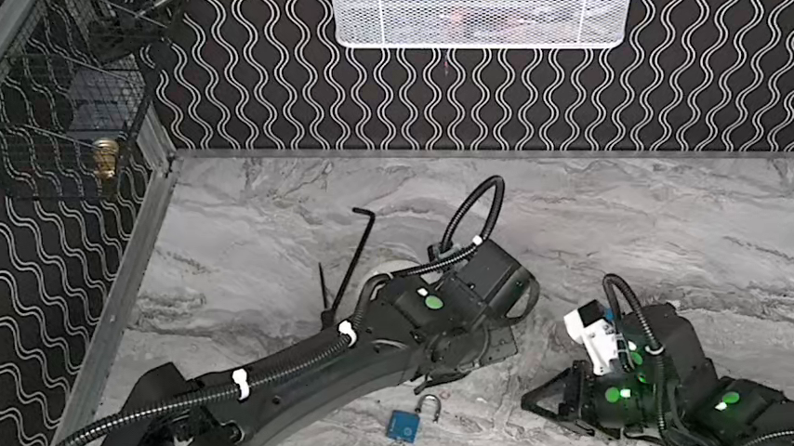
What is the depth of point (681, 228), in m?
1.129
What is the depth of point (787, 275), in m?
1.067
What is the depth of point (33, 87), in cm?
90.3
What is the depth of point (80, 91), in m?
0.921
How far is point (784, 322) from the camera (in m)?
1.012
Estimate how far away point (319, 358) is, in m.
0.520
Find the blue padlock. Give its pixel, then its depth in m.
(402, 425), 0.912 m
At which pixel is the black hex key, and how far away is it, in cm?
(361, 244), 109.5 cm
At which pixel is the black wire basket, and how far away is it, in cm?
(70, 96), 92.4 cm
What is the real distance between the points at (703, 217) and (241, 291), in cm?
74.8
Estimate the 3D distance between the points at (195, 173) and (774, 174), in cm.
100.2
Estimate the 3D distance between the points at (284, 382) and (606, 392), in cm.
36.6
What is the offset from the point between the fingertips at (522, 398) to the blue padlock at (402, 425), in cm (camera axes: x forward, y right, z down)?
10.1, -14.8, 6.0
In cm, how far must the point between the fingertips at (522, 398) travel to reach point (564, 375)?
7.2
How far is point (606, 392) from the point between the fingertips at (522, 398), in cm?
12.2
